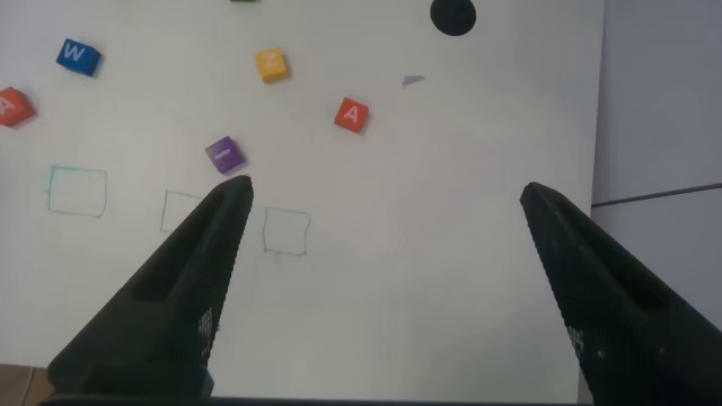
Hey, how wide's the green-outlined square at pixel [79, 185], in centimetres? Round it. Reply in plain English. It measures about 6 cm.
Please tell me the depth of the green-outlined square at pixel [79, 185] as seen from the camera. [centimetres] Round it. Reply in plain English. Somewhere near 39 cm.
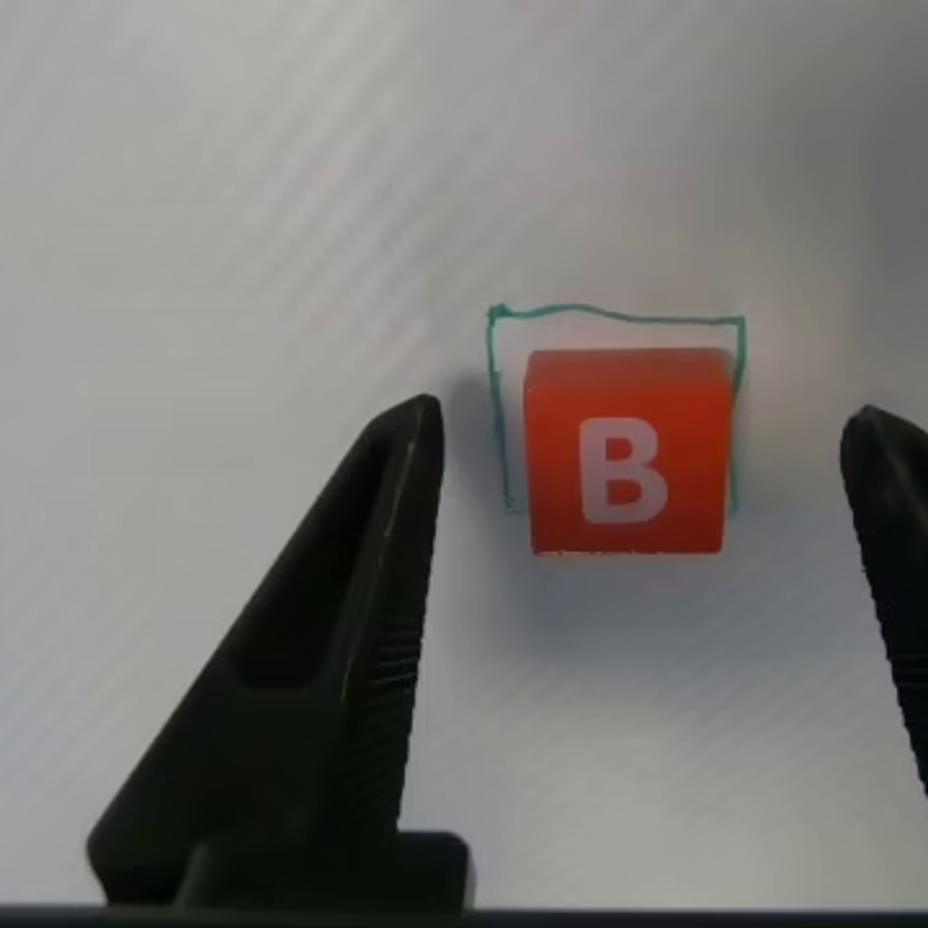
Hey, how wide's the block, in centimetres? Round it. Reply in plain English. It measures about 3 cm.
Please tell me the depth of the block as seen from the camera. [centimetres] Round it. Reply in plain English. Somewhere near 12 cm.
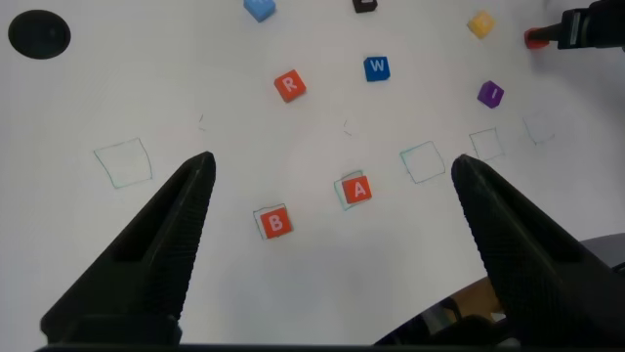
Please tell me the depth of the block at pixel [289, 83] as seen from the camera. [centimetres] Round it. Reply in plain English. Somewhere near 40 cm.
